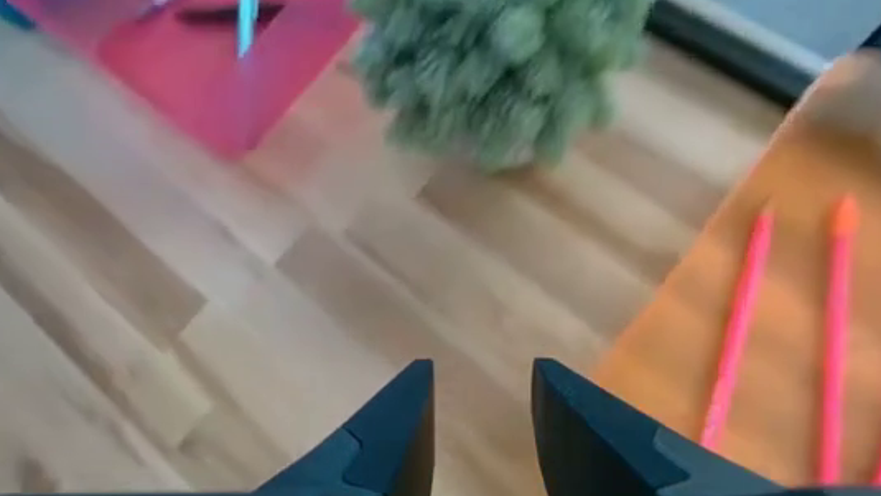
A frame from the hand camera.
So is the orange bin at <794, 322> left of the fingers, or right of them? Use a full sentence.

For alignment with the orange bin at <794, 322>, the direction of travel is right.

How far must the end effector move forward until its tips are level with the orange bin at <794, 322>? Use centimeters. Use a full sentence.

Along where the gripper points, the separation between its tips and the orange bin at <794, 322> is 18.1 cm.

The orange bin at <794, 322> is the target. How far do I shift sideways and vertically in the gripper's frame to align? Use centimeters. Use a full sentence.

Aligning the claw with the orange bin at <794, 322> in the end effector's frame takes 19.2 cm right and 6.8 cm down.

